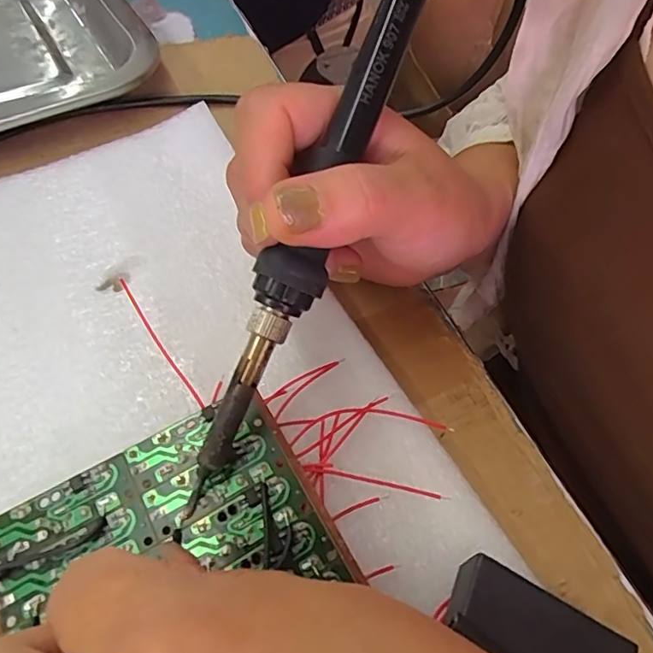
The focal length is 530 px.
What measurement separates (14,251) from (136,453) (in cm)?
11.9

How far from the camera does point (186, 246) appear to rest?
0.785 ft

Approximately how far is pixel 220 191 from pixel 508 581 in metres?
0.197

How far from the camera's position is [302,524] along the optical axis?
16.9cm

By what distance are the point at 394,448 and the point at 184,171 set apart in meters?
0.167

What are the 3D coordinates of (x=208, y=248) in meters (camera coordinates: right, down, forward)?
(-0.053, -0.036, 0.240)

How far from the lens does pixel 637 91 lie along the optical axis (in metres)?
0.202

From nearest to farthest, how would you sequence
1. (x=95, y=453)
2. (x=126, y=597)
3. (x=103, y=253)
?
(x=126, y=597) < (x=95, y=453) < (x=103, y=253)

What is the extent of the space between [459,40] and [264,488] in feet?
4.347

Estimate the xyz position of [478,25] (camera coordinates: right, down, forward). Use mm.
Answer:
(364, -723, 1233)

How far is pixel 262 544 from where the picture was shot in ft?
0.544

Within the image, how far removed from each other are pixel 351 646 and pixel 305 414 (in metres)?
0.114

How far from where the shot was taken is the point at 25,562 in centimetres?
16.1

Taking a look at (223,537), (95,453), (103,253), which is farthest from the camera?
(103,253)

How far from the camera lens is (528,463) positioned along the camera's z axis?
0.204 meters

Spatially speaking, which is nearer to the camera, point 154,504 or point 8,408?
point 154,504

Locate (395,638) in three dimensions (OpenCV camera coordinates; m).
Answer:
(0.011, 0.051, 0.091)

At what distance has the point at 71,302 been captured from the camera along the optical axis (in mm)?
221

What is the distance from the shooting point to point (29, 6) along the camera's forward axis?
0.351 metres

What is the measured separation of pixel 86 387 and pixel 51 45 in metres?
0.241

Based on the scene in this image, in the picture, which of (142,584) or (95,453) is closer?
(142,584)

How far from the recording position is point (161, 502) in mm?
171
